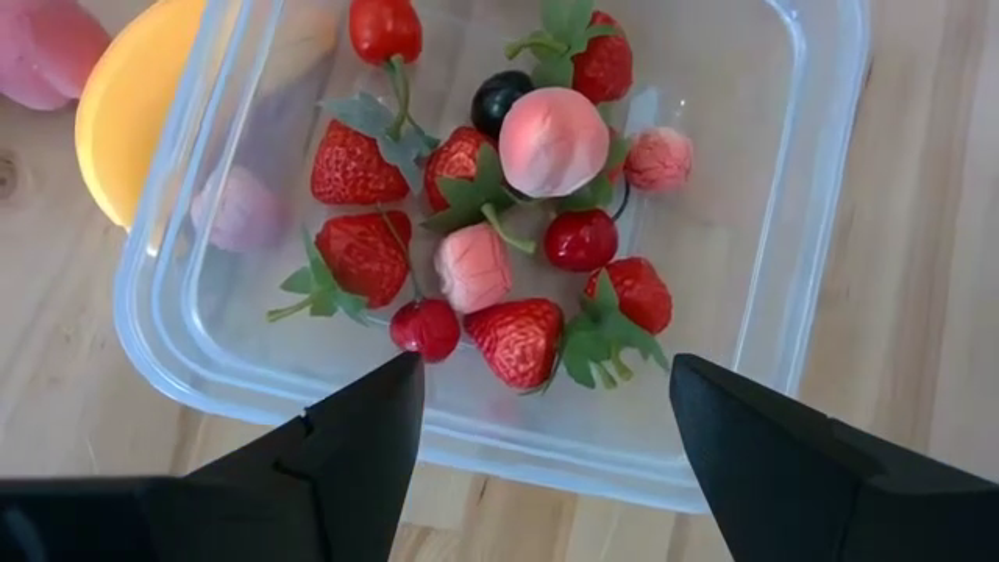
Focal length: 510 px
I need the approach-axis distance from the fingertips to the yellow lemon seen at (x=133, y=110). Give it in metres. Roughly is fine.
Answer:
The remaining forward travel before the fingers are even with the yellow lemon seen at (x=133, y=110) is 0.05 meters.
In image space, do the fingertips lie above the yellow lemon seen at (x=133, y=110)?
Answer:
No.
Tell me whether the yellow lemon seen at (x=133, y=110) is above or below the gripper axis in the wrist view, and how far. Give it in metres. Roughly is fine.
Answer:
In the gripper's frame, the yellow lemon seen at (x=133, y=110) sits relative to its pointing line, up or down, at 0.05 meters up.
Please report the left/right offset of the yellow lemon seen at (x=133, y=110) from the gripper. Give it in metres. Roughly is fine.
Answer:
The arm's lateral step to align the jaws with the yellow lemon seen at (x=133, y=110) is 0.11 meters left.
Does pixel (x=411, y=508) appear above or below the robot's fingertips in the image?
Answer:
In the image, pixel (x=411, y=508) is below the robot's fingertips.
